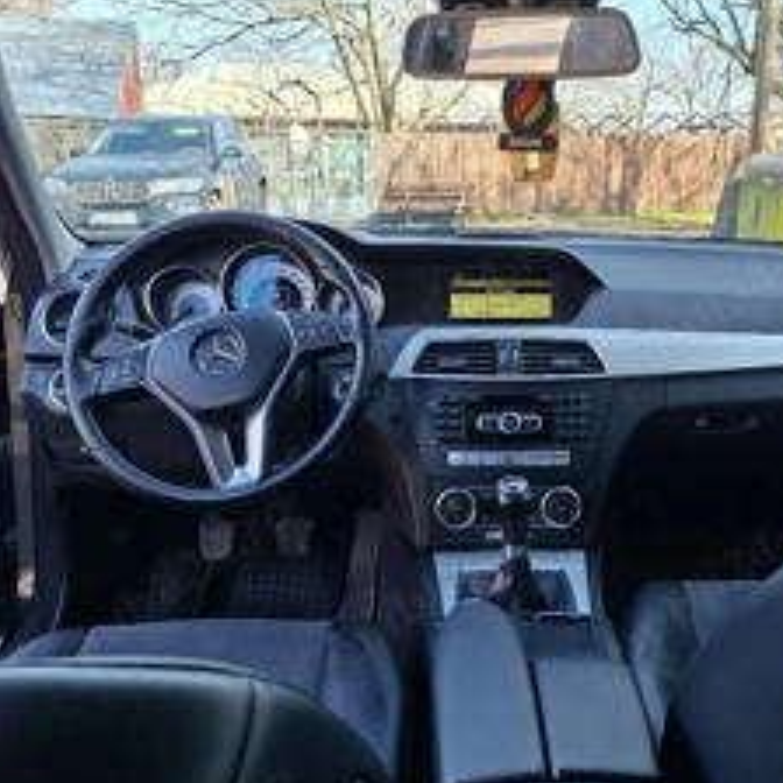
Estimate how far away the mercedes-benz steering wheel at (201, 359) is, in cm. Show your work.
Edges: (61, 359), (375, 359)
Real span ≈ 39.4 cm
Span in pixels = 375 - 61 = 314 px
Focal length ≈ 930 px
Distance from the camera = focal length * real span / span in pixels = 930 * 39.4 / 314 = 116.7 cm
